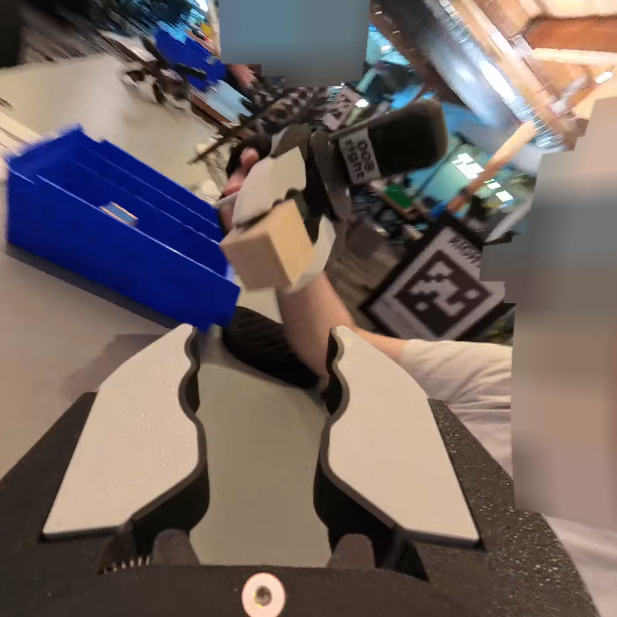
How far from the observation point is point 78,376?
0.322 meters

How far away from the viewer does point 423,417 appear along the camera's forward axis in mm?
88

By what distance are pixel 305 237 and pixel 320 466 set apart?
0.591ft

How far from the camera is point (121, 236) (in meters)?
0.395

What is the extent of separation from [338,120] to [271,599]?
238.0 centimetres

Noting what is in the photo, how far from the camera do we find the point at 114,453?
0.220ft

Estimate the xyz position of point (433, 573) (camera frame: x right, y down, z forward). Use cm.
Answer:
(2.0, 4.2, 5.4)

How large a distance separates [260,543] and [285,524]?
41 millimetres

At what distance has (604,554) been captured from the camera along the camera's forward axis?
11.35 inches

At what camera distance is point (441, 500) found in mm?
67

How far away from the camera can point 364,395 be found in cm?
9.3

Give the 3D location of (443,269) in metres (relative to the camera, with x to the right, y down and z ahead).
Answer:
(0.302, -0.081, 0.873)

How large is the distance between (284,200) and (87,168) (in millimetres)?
452

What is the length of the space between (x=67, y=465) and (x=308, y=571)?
5.2 cm

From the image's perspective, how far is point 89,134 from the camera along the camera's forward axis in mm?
818

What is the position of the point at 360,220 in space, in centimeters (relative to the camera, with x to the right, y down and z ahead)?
(59.3, -103.6, 459.0)

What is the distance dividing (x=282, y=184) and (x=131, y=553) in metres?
0.224

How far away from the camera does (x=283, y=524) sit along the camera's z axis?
34.8cm
